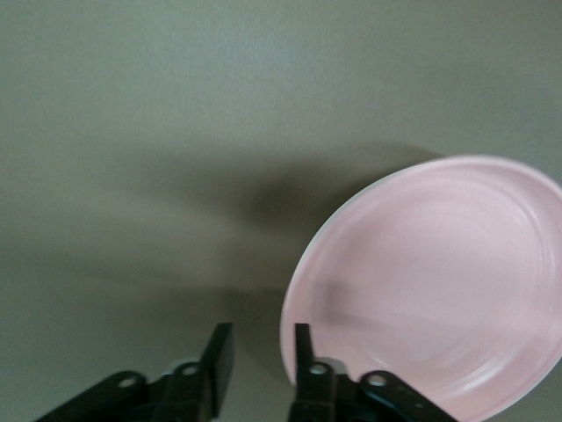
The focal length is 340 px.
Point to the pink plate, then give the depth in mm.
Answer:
(439, 282), 224 mm

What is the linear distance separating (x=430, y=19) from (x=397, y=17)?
0.020 meters

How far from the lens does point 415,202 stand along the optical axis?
0.207 metres

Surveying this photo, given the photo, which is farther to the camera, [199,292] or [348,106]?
[199,292]

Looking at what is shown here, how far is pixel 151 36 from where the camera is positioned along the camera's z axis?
7.35 inches

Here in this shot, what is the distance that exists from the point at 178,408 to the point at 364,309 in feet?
0.519

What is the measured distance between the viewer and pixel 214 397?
127mm

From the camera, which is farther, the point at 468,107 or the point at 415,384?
the point at 415,384

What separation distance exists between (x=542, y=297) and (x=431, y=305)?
0.249 ft

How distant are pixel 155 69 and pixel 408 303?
214mm

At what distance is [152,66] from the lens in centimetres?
19.1

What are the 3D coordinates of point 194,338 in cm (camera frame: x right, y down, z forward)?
(-6.3, 8.6, 23.8)

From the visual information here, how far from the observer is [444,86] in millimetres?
206

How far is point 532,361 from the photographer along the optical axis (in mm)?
235

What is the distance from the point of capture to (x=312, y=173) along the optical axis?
21.4 cm

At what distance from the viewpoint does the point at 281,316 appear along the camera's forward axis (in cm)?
23.8

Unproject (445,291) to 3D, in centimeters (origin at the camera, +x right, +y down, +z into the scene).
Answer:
(10.8, 5.1, 22.6)

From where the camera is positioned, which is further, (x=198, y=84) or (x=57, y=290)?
(x=57, y=290)
